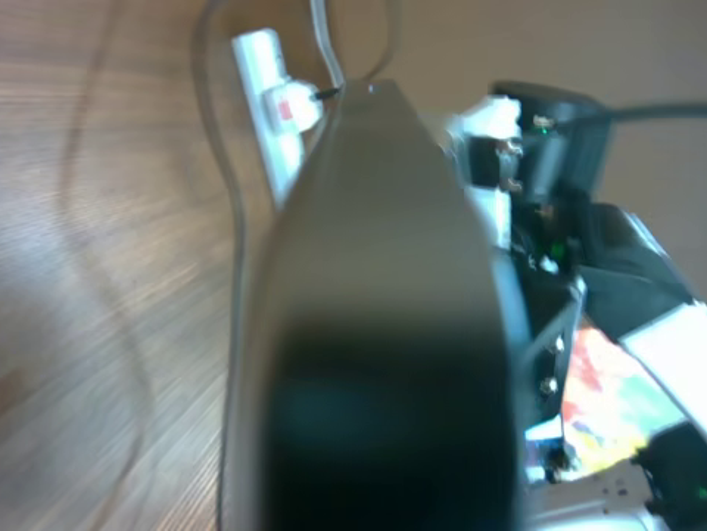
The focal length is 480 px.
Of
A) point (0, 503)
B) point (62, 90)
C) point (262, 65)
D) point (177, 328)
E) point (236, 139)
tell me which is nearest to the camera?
point (0, 503)

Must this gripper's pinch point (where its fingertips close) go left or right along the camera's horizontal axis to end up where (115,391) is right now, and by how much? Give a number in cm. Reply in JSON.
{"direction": "left", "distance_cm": 14.2}

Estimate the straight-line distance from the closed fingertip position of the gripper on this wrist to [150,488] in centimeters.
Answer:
26.3

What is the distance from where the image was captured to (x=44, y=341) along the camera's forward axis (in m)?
0.245

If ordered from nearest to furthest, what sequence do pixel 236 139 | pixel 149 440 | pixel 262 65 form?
pixel 149 440 → pixel 236 139 → pixel 262 65

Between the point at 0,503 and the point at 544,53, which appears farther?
the point at 544,53

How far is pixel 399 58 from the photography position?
84.0 centimetres

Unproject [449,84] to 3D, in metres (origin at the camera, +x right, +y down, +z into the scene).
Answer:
(0.170, -0.318, 0.835)

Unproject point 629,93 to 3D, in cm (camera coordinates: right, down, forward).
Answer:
(46.5, -28.9, 78.2)

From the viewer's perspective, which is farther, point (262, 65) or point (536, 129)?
point (262, 65)

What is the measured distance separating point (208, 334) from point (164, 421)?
7.8cm

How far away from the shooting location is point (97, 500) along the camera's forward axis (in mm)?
263

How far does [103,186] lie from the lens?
0.972 feet

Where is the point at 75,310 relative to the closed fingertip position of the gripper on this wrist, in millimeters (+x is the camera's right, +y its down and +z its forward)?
(-154, -9, 170)

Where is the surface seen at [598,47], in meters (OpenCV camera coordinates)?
(0.406, -0.360, 0.771)

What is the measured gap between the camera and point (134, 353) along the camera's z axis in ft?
0.991

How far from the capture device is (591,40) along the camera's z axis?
0.770m

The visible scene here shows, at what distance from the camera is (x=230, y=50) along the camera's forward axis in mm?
471

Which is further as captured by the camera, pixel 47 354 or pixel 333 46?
pixel 333 46

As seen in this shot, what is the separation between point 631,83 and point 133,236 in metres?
0.817

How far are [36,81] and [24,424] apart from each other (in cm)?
17.6

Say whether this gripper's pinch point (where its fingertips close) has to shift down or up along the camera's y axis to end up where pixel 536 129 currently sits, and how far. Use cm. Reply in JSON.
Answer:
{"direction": "up", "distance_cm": 10.8}

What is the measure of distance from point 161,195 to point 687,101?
0.844 m

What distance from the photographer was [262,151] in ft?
1.674

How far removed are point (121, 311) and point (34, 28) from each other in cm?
16.3

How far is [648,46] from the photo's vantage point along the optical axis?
0.757 m

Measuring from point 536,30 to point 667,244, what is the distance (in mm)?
447
